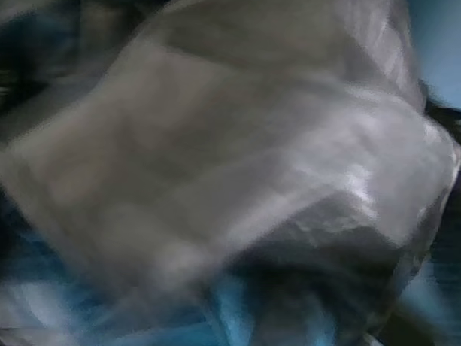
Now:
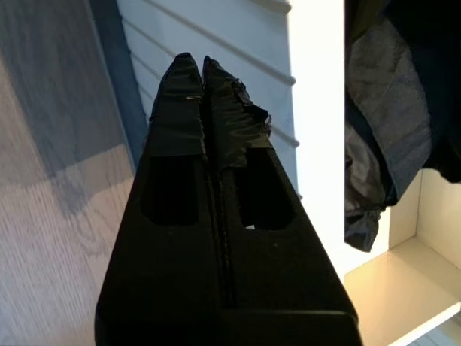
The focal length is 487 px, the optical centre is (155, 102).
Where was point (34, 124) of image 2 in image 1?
out of view
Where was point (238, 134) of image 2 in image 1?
on the gripper
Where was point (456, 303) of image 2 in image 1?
out of view
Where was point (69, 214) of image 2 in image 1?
out of view
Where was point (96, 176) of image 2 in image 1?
out of view
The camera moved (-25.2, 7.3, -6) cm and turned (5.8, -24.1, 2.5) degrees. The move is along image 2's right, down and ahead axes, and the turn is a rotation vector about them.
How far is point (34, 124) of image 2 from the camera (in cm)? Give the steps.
Match in image 1: out of view, so can't triangulate
Depth ≈ 56.2 cm
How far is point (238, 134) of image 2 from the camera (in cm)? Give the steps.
Match in image 1: it moves with the camera, so can't triangulate
Depth ≈ 10.4 cm
